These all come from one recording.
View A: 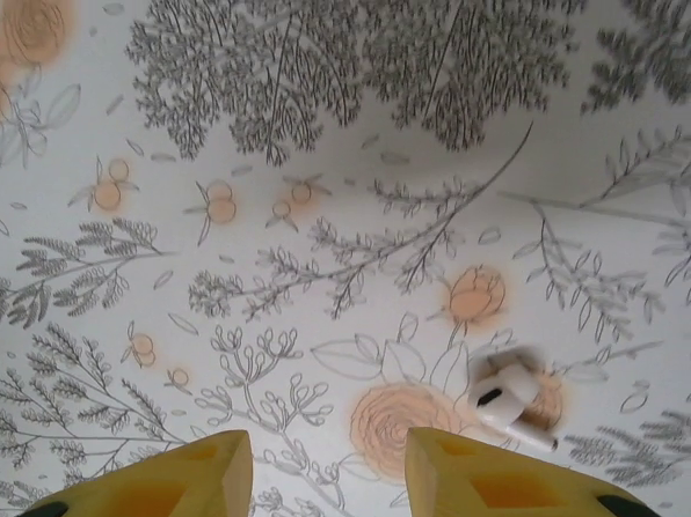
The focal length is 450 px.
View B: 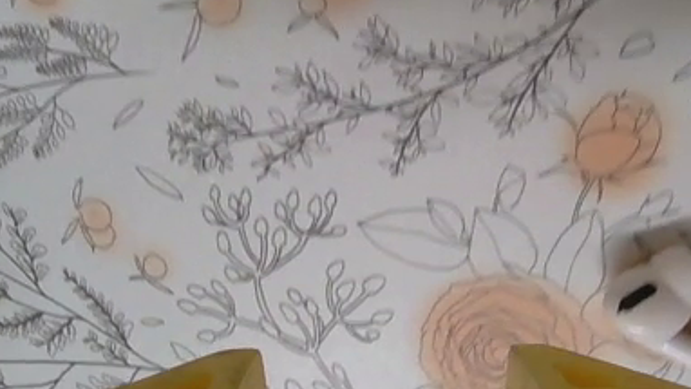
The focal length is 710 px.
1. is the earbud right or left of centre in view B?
Right
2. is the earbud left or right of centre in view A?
Right
